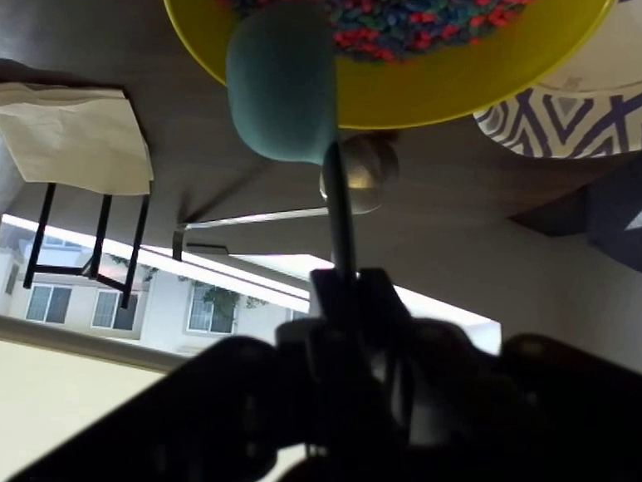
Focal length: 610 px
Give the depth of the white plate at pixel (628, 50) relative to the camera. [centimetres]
Around 35.2 centimetres
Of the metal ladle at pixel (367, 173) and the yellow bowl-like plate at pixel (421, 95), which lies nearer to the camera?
The yellow bowl-like plate
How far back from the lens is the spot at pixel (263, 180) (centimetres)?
Around 59.3 centimetres
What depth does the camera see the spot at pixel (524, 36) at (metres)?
Around 0.304 metres
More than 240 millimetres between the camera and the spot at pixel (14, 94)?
Yes
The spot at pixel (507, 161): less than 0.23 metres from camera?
No
